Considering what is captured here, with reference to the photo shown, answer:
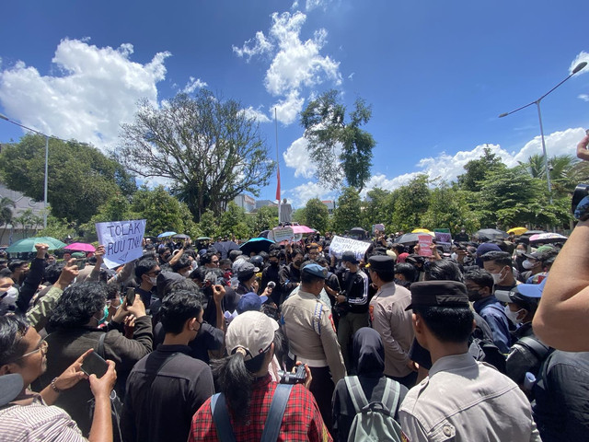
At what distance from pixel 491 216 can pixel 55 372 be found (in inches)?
769

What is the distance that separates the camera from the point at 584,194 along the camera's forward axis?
1.07m

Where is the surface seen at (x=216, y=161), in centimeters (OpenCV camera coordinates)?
(-803, -613, 2831)

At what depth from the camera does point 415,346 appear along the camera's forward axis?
2277mm

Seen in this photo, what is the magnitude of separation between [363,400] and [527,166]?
70.5 feet

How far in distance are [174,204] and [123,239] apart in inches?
597

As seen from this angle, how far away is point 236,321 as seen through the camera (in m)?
1.63

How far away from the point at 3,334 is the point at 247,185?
95.6ft

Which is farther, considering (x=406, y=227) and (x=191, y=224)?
(x=191, y=224)

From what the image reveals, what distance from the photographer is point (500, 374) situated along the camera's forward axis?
1.22 metres

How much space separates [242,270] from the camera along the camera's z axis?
13.1 feet

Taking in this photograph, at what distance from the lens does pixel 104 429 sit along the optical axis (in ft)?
4.48

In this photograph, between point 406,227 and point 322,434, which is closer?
point 322,434

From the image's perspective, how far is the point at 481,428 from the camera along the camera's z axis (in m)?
1.06

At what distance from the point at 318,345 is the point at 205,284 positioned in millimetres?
1643

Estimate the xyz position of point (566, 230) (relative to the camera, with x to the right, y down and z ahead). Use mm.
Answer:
(21430, 761, 21609)

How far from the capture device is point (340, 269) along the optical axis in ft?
17.4

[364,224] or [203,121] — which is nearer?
[364,224]

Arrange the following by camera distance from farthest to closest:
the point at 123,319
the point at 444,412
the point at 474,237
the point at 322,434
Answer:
the point at 474,237
the point at 123,319
the point at 322,434
the point at 444,412

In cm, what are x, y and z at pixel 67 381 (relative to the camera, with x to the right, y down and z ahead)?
(-137, 97, 166)

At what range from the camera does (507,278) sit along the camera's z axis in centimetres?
370

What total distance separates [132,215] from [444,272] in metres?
19.9

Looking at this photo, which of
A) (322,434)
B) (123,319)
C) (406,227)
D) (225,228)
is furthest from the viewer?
(225,228)
